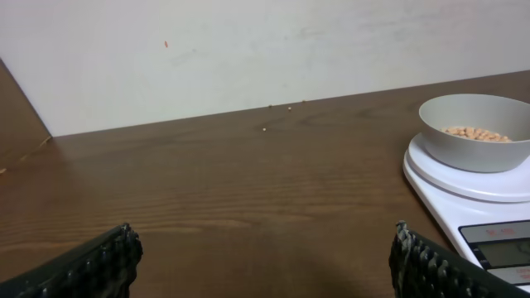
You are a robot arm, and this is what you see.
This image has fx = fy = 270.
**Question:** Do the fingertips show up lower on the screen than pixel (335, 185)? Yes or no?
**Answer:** Yes.

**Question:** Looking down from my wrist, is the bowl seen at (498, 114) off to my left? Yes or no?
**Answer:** No.

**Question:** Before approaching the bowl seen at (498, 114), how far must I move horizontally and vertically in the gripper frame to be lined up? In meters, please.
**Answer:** Right 0.279 m, down 0.032 m.

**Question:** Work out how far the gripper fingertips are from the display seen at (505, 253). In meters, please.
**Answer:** 0.248 m.

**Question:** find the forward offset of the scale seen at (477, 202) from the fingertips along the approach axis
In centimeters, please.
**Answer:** 14.7 cm.

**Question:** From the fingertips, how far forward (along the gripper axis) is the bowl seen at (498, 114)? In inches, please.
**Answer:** 9.3 in.

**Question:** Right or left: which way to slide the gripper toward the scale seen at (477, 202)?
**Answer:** Right.

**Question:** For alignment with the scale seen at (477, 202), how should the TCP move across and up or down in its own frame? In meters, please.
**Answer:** Right 0.212 m, down 0.094 m.

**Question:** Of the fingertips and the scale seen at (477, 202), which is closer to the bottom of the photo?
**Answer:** The fingertips.

